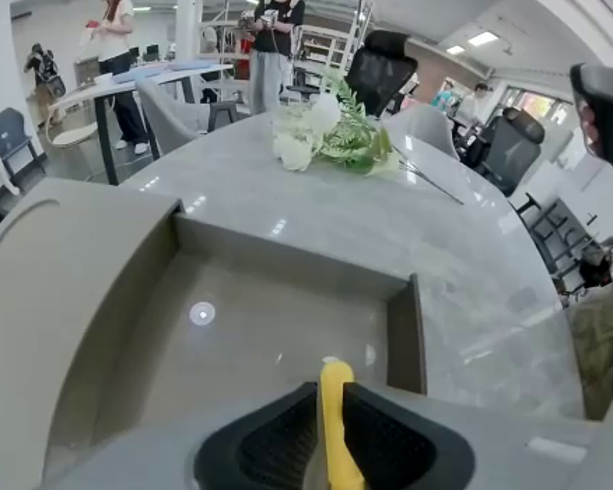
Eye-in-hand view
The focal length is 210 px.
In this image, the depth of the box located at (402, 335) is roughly 12 centimetres.
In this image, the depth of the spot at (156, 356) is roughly 11 centimetres.
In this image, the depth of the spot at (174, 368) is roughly 11 centimetres.
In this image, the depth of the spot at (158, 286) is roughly 14 centimetres.
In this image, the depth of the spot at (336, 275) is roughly 14 centimetres.
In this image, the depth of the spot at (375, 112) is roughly 121 centimetres.
